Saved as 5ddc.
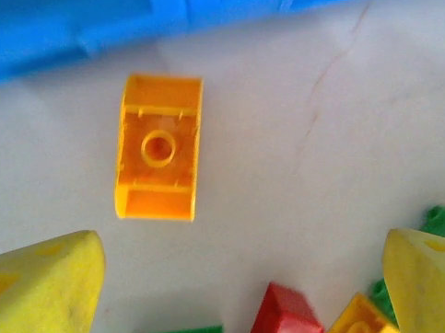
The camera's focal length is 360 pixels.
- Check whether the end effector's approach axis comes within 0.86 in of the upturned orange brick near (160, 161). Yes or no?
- no
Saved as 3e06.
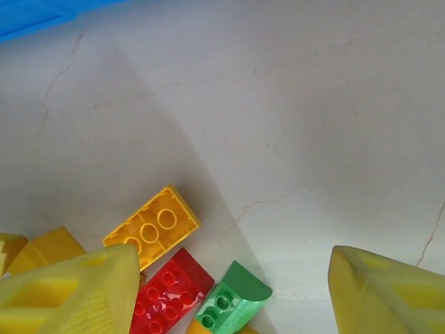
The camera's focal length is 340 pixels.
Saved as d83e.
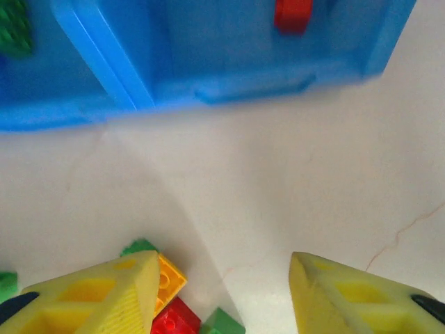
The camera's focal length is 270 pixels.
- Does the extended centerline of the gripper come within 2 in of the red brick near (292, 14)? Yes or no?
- no
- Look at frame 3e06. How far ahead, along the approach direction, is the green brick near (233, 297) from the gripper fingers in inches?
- around 2.5 in
